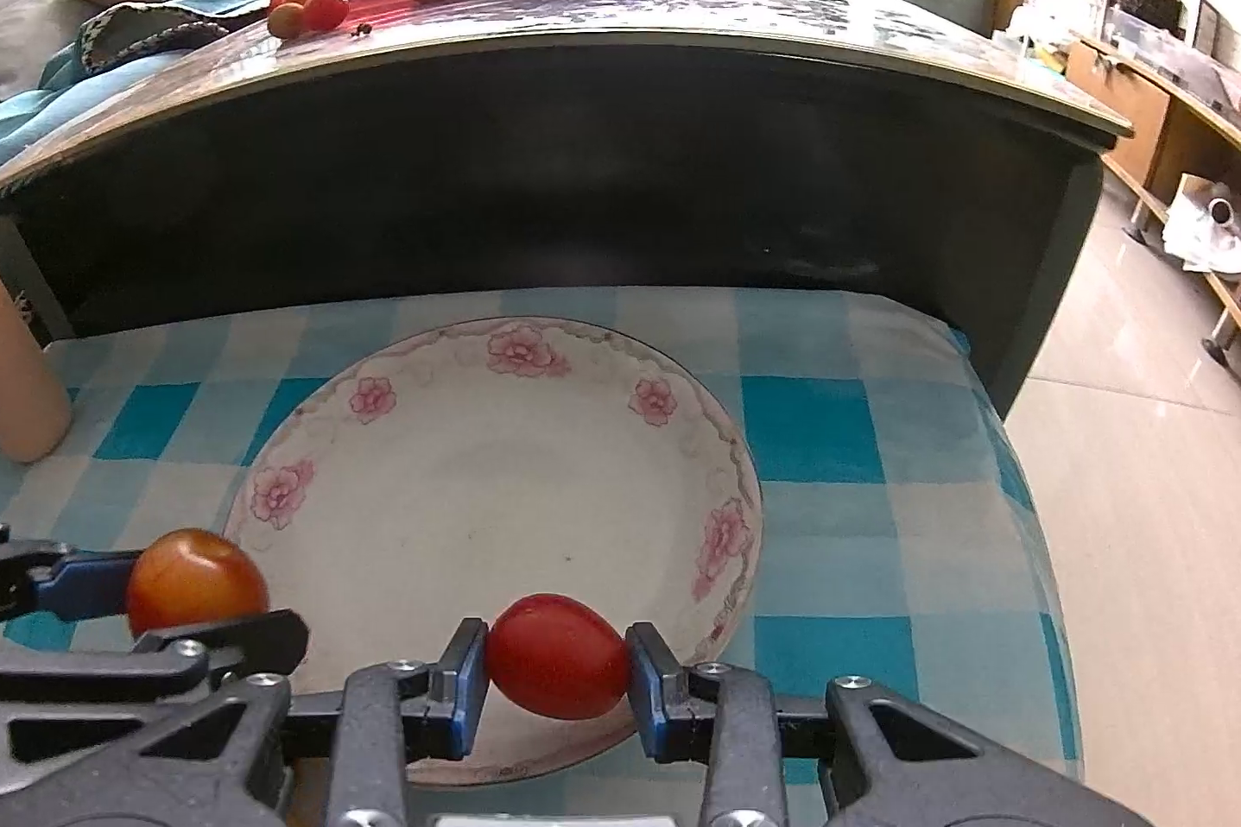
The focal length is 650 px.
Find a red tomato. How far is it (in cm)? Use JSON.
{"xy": [557, 657], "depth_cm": 13.0}
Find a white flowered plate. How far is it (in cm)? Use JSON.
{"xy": [480, 466], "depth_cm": 24.6}
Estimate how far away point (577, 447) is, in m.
0.244
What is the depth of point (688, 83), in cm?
21.0
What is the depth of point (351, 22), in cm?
30.8
